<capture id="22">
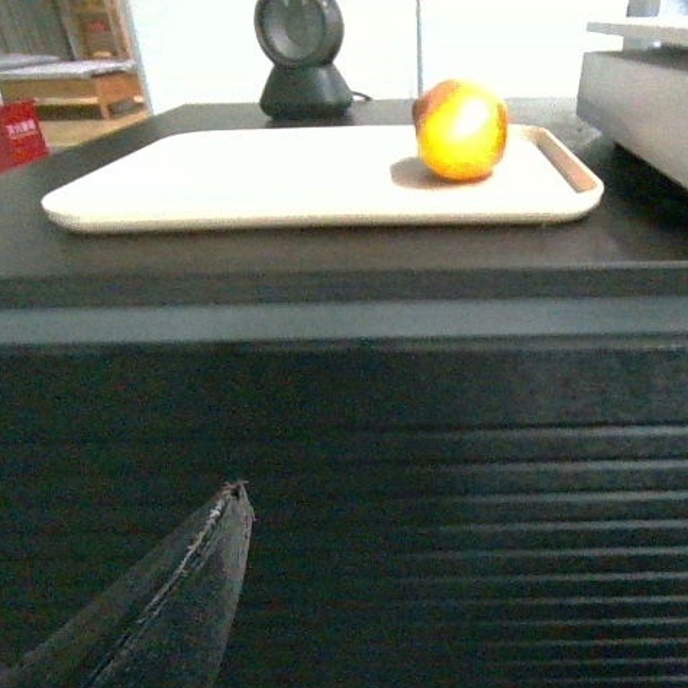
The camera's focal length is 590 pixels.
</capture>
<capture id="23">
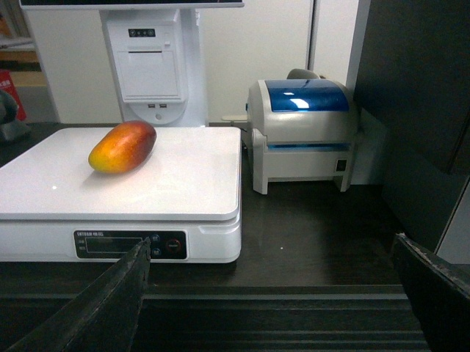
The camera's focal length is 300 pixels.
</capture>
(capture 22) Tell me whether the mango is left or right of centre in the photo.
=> Right.
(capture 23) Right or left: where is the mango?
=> Left.
